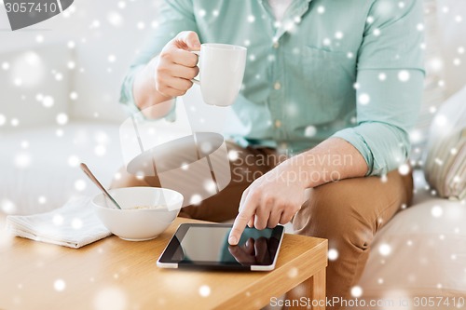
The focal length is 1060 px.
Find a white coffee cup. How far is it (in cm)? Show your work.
Location: (221, 73)
Edges: (217, 105), (223, 44)
Apparent size = √((223 - 217)² + (105 - 44)²) = 61 px
Actual size ≈ 10.7 cm
Distance = focal length · actual size / apparent size = 1060 · 10.7 / 61 = 185.9 cm
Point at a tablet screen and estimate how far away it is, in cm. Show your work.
Location: (219, 248)
Edges: (165, 249), (279, 246)
Apparent size = √((279 - 165)² + (249 - 246)²) = 114 px
Actual size ≈ 18.5 cm
Distance = focal length · actual size / apparent size = 1060 · 18.5 / 114 = 172.0 cm
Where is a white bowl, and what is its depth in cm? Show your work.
Location: (138, 217)
Edges: (97, 214), (180, 208)
Apparent size = √((180 - 97)² + (214 - 208)²) = 83 px
Actual size ≈ 13.9 cm
Distance = focal length · actual size / apparent size = 1060 · 13.9 / 83 = 177.5 cm
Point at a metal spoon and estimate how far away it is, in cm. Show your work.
Location: (98, 183)
Edges: (81, 163), (120, 208)
Apparent size = √((120 - 81)² + (208 - 163)²) = 60 px
Actual size ≈ 10.1 cm
Distance = focal length · actual size / apparent size = 1060 · 10.1 / 60 = 178.4 cm
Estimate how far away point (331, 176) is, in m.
1.95
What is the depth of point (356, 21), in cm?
213.3
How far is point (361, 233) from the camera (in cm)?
193.4
